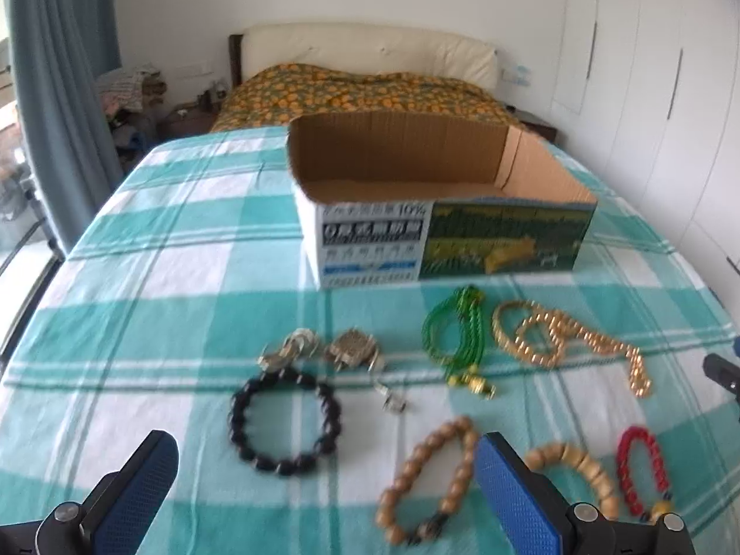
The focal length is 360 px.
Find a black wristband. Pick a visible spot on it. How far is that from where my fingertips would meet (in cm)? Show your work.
Where the fingertips would meet: pixel (323, 426), depth ≈ 13.1 cm
Black wristband: pixel (325, 445), depth ≈ 20.1 cm
Ahead = object depth - fingertip depth = 20.1 - 13.1 = 7.0 cm
Right of the fingertips ≈ 0.1 cm
Down from the fingertips ≈ 3.0 cm
Straight-line distance = √(ahead² + right² + down²) = √(7.0² + 0.1² + 3.0²) = 7.6 cm
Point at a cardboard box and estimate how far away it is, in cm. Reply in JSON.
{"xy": [466, 222], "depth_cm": 26.2}
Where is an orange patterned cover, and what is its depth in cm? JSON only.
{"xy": [276, 95], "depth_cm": 165.3}
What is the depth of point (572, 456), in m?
0.181
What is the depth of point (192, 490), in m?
0.188
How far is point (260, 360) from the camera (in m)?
0.241
